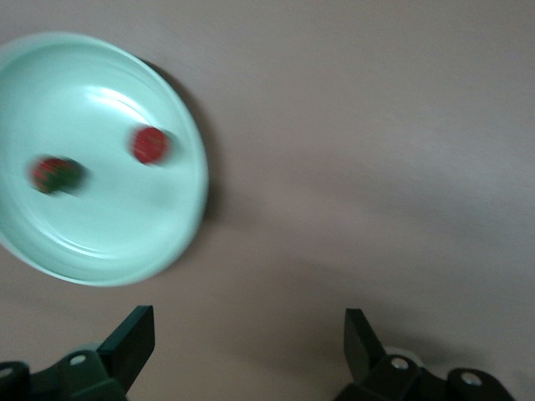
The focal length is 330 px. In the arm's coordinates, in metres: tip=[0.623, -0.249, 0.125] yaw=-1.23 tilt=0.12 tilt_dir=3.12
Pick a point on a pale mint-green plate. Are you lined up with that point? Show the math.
Pale mint-green plate: pixel (77, 93)
Spot straight below the gripper: (264, 244)
Error right in the image ≈ -0.152 m
Error up in the image ≈ 0.132 m
Image right, in the arm's axes = (cos(yaw), sin(yaw)) = (cos(-1.23), sin(-1.23)) = (0.334, -0.942)
Image up, in the arm's axes = (-sin(yaw), cos(yaw)) = (0.942, 0.334)
Move = error right × image right + error up × image up = -0.152 × (0.334, -0.942) + 0.132 × (0.942, 0.334) = (0.074, 0.187) m
Target = tip + move = (0.623, -0.249) + (0.074, 0.187) = (0.697, -0.062) m
Length of the move = √(0.074² + 0.187²) = 0.201 m
Lined up (within 0.02 m)? 0.201 ≥ 0.02, so no
